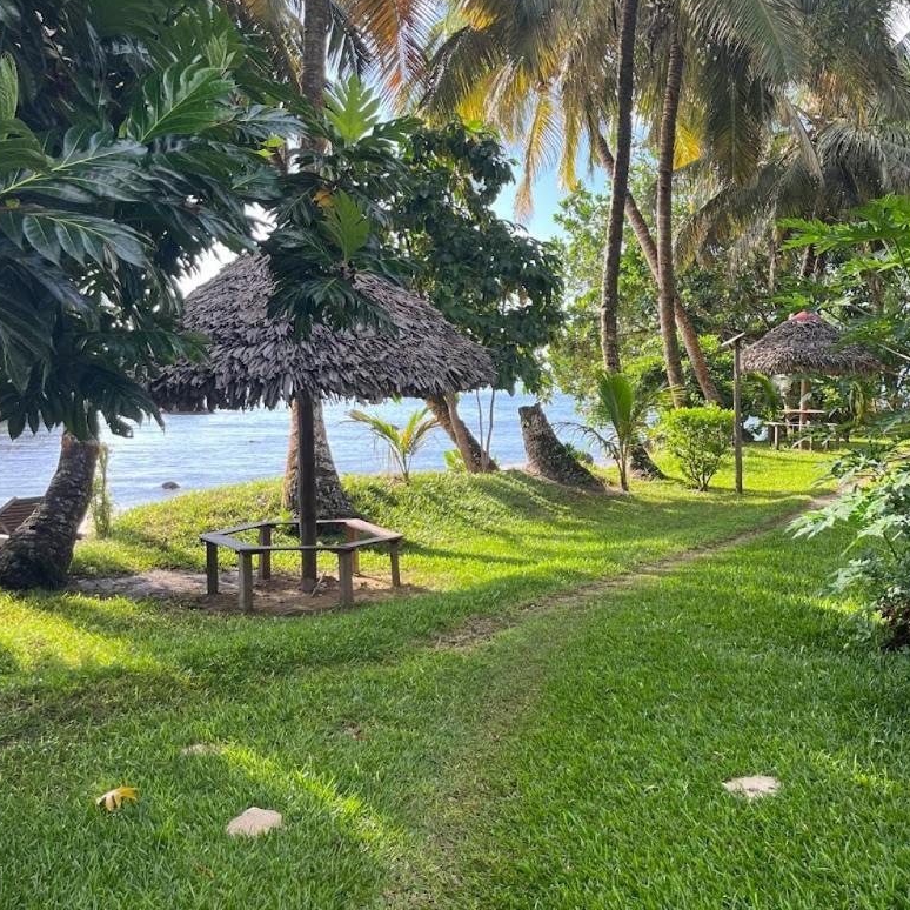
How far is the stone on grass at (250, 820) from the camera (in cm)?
285.9
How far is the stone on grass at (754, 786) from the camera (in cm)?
292.0
